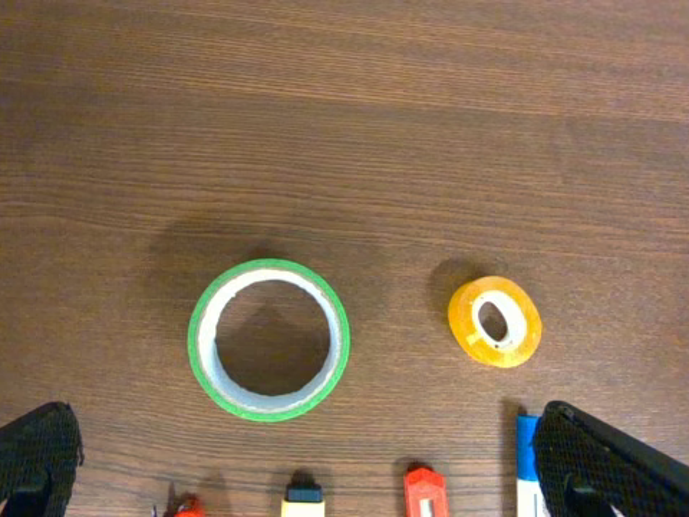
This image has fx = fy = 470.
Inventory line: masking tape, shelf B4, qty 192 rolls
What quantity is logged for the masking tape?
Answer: 192 rolls
The green roll seen at (x=269, y=341), left of the hand or right of it?
Answer: left
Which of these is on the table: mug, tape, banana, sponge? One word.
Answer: Tape
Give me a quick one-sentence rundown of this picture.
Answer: Two rolls of tape, one green and one yellow-orange, sit on a dark wood-grain surface, with dark gripper fingers at the lower corners and a few small colourful items along the bottom edge.
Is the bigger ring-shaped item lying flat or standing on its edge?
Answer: It's lying flat on the surface.
Would moving the gripper 5 in in its pointing direction leave it still before the green roll seen at (x=269, y=341)? Write 1 for yes and 0 for no.
Answer: 1
